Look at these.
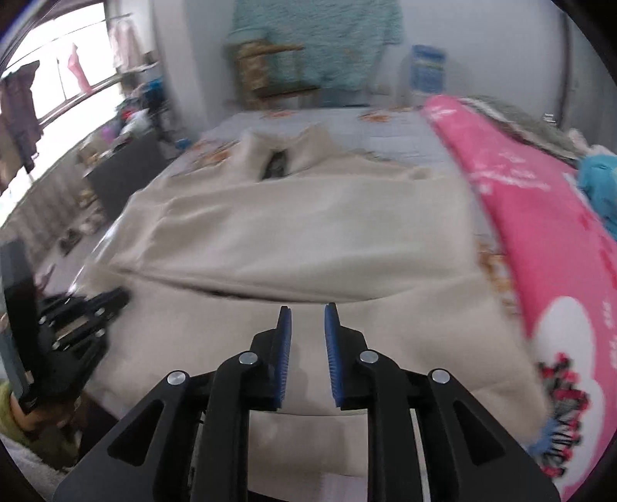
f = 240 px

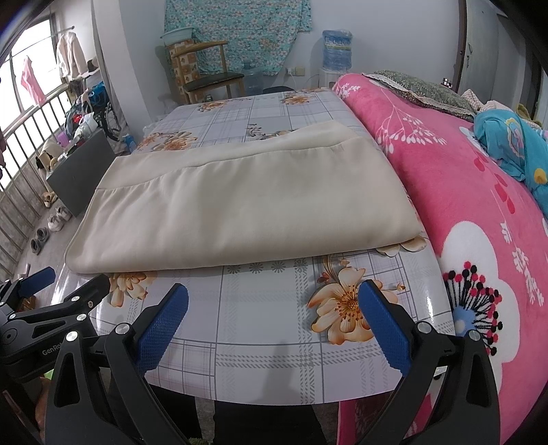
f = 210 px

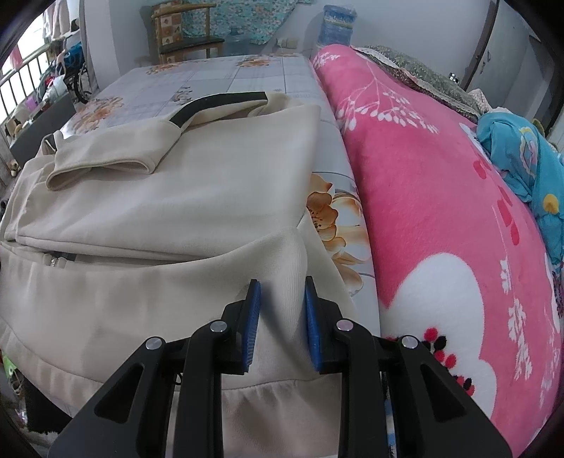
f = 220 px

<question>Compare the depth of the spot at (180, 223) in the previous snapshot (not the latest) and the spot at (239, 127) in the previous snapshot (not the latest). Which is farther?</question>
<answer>The spot at (239, 127) in the previous snapshot (not the latest).</answer>
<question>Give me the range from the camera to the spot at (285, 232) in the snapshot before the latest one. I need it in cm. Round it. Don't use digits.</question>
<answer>Twenty centimetres.</answer>
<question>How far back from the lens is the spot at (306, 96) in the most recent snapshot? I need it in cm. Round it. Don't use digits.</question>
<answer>Twenty-nine centimetres.</answer>
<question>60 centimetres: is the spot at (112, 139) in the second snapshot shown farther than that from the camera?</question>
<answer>Yep.</answer>
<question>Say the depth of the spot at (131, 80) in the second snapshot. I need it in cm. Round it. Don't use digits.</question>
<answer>One hundred six centimetres.</answer>
